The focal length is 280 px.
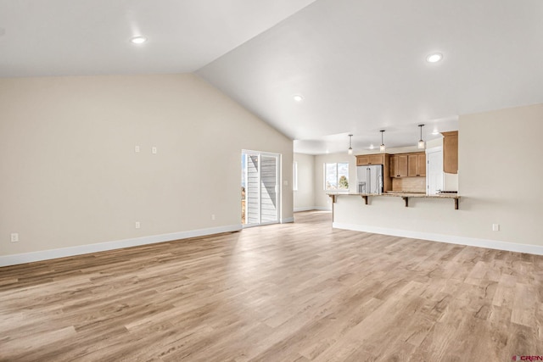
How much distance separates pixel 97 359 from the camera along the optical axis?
1.83 metres

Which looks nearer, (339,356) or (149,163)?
(339,356)

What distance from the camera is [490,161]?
16.2 feet

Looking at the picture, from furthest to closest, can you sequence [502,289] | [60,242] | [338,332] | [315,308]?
[60,242]
[502,289]
[315,308]
[338,332]

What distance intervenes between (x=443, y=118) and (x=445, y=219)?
6.34 ft

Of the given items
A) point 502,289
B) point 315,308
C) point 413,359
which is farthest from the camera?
point 502,289

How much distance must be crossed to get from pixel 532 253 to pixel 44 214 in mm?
7578

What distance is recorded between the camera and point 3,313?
8.25ft

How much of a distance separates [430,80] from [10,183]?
6.31 metres

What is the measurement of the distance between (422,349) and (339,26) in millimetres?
3663

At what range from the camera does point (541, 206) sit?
449 centimetres

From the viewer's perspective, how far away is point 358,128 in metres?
6.59

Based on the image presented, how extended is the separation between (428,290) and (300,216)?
22.2 feet

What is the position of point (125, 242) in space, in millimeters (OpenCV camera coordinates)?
(-2564, 1091, 5016)

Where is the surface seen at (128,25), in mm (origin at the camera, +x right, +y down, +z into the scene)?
(-1459, -1584, 2904)

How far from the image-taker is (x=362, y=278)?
3.35 metres

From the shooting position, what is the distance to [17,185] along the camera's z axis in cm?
402

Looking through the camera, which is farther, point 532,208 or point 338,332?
point 532,208

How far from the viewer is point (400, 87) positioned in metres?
4.72

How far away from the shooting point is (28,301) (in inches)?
109

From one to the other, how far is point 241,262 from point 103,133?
125 inches

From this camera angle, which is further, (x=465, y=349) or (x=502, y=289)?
(x=502, y=289)

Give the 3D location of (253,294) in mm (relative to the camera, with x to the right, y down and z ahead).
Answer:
(-184, 1150, 2879)
